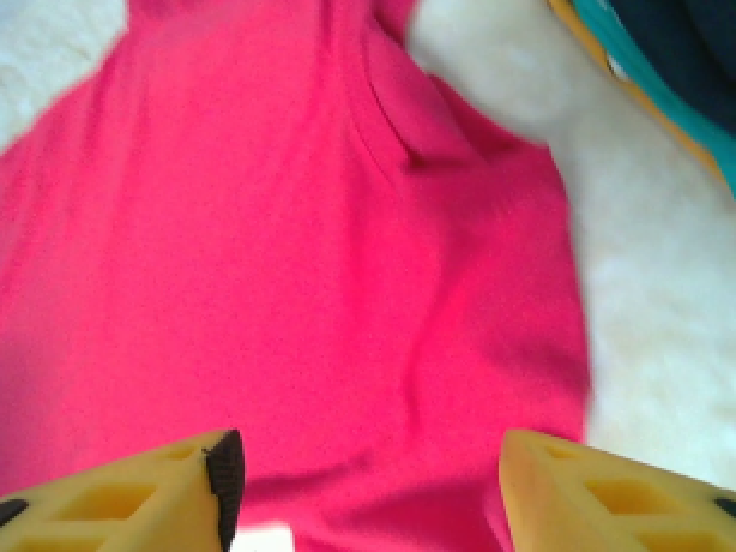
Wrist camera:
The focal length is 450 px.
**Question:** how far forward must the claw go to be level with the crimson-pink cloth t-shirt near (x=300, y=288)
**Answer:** Roughly 0.181 metres ahead of the tips.

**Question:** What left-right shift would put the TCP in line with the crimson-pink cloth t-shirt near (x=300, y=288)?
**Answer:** 0.041 metres to the left, more or less.

